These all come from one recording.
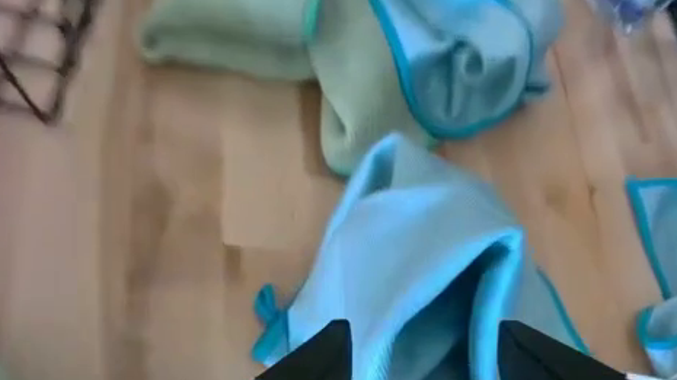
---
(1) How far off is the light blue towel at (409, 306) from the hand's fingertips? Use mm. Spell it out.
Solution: Fifty-six millimetres.
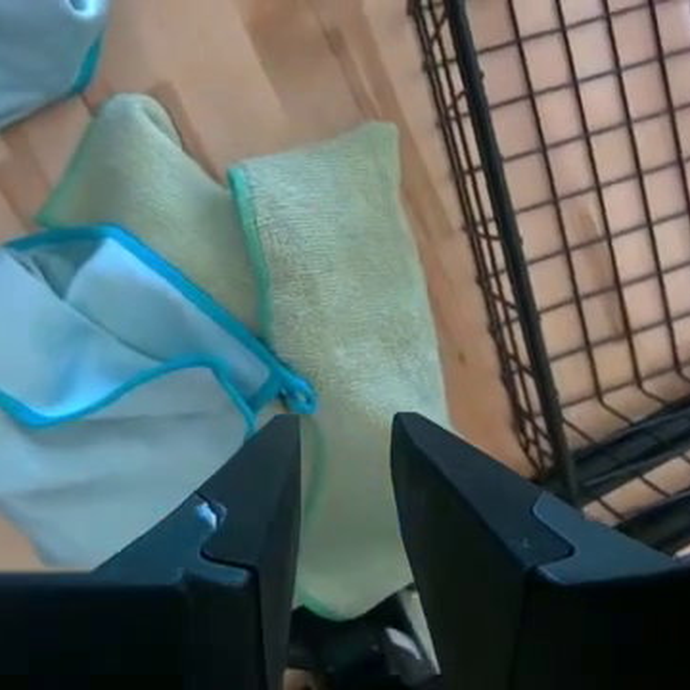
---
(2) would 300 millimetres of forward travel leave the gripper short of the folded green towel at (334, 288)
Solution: No.
